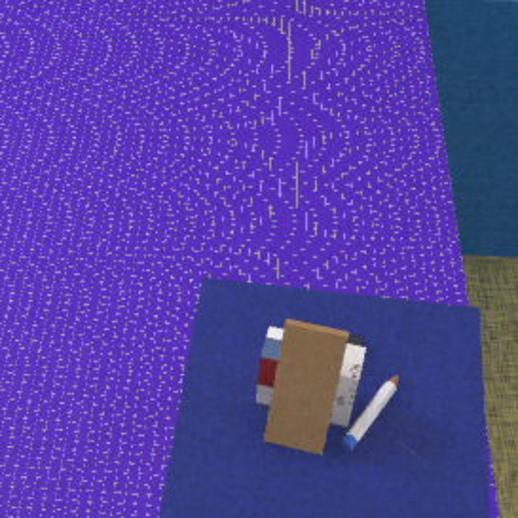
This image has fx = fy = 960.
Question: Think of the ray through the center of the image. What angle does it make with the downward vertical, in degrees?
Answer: 43

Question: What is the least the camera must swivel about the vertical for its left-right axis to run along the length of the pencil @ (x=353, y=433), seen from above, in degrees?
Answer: 56

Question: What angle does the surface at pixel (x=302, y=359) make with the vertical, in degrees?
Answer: 22

